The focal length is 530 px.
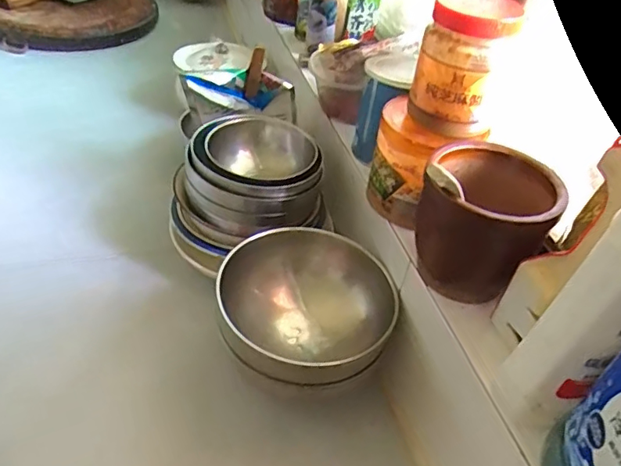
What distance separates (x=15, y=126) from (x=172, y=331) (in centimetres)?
46.6

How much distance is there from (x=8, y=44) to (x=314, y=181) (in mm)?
810

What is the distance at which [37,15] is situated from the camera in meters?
1.07

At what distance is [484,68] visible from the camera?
0.42 m

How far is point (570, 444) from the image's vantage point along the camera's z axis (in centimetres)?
30.9

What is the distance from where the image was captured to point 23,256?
647 mm

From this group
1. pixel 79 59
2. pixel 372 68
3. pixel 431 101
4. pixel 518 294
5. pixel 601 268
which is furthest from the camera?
pixel 79 59

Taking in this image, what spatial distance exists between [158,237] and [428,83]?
0.38 meters

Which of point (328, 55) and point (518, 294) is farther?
point (328, 55)

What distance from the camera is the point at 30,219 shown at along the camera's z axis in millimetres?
705

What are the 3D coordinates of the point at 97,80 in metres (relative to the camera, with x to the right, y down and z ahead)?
(-0.380, -0.271, 0.954)

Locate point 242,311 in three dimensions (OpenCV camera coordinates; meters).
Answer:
(-0.070, 0.080, 0.543)

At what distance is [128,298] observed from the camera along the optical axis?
616 mm

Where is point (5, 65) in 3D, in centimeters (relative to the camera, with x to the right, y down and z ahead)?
(-56.7, -31.2, 99.5)

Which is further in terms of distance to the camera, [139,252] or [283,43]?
[283,43]

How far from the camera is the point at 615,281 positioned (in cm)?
29.0

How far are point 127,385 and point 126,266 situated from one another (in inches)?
6.23

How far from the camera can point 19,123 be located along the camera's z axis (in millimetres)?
825

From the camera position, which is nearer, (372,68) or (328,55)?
(372,68)

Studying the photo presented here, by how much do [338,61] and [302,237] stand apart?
0.23m

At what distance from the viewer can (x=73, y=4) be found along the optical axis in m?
1.13

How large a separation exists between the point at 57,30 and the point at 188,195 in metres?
0.67

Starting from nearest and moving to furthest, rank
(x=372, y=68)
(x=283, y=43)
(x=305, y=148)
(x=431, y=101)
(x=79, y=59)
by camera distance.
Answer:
(x=431, y=101), (x=372, y=68), (x=305, y=148), (x=283, y=43), (x=79, y=59)
